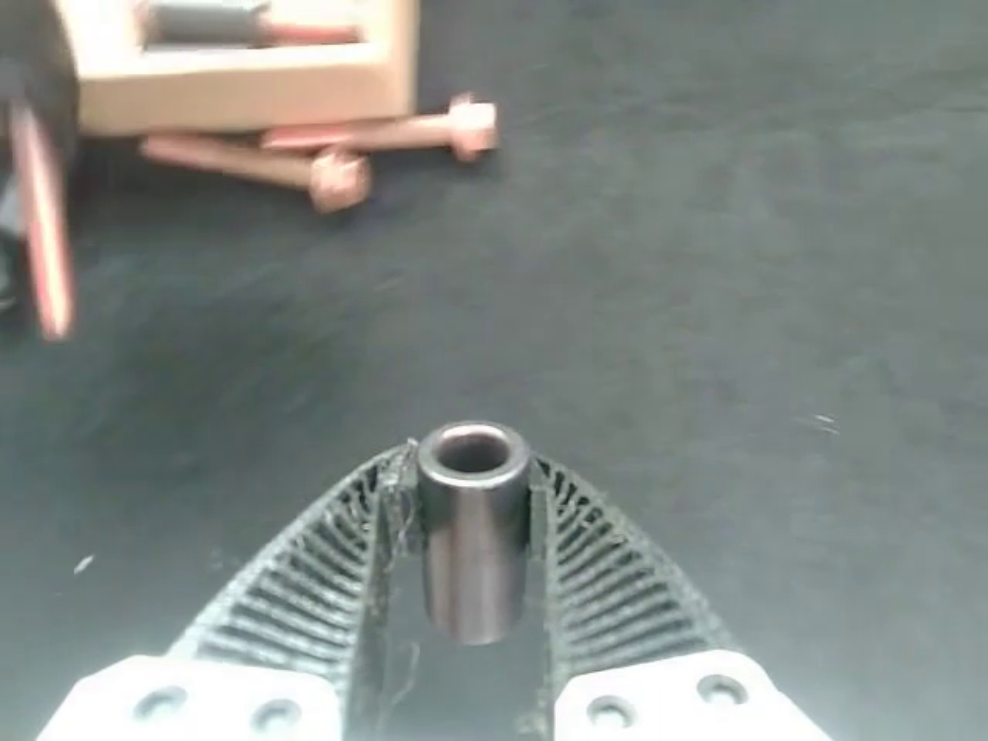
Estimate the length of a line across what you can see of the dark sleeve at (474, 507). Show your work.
Physical size ≈ 4.2 cm
Edges: (474, 422), (474, 644)
Size in pixels = 644 - 422 = 222 px
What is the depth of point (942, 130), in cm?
22.6
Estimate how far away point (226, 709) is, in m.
0.074
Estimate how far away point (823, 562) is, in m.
0.213
